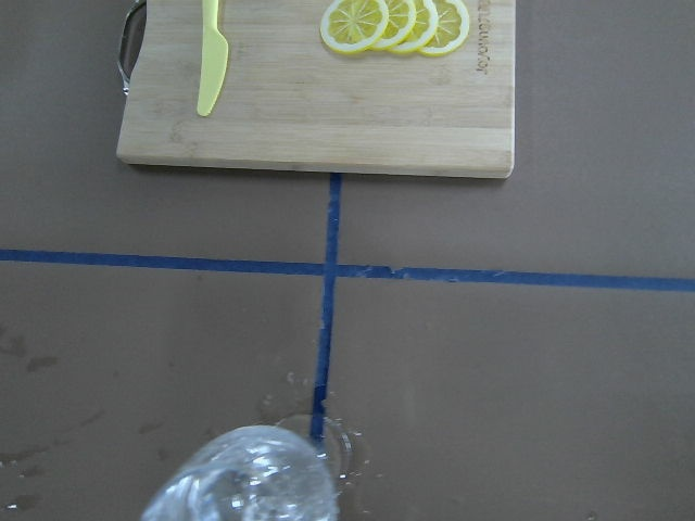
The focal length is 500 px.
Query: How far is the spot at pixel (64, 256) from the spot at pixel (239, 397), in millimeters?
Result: Just about 195 mm.
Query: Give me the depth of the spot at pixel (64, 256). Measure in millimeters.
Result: I'd estimate 428 mm.
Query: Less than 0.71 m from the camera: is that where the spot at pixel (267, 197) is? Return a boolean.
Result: true
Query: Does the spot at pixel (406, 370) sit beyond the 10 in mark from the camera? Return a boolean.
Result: true
